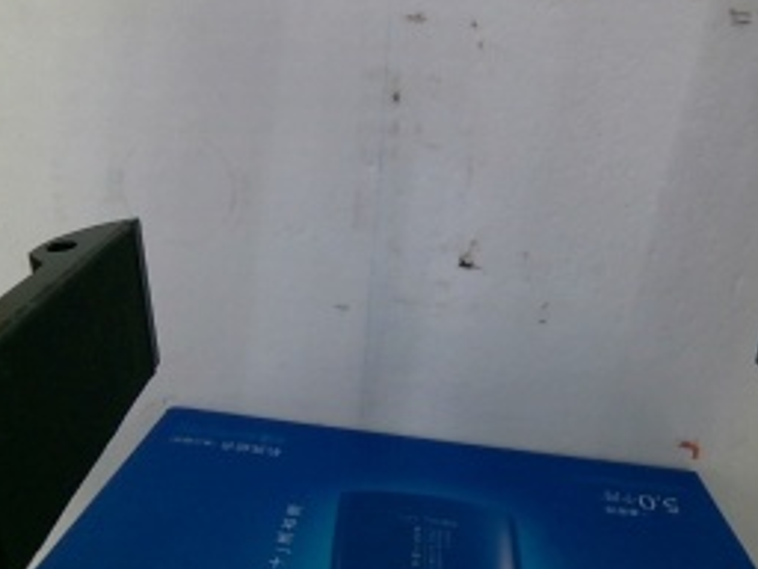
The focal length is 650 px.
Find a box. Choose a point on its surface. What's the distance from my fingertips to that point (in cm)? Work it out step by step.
Where the fingertips would meet: pixel (454, 271), depth: about 11.4 cm
Box: pixel (250, 502), depth: about 23.9 cm
Forward = object depth - fingertip depth = 23.9 - 11.4 = 12.5 cm
Right of the fingertips: about -6.6 cm
Down from the fingertips: about 9.5 cm
Straight-line distance = sqrt(forward^2 + right^2 + down^2) = sqrt(12.5^2 + (-6.6)^2 + 9.5^2) = 17.0 cm
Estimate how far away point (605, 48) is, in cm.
25.3
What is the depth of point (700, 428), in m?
0.289
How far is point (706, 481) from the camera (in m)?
0.295
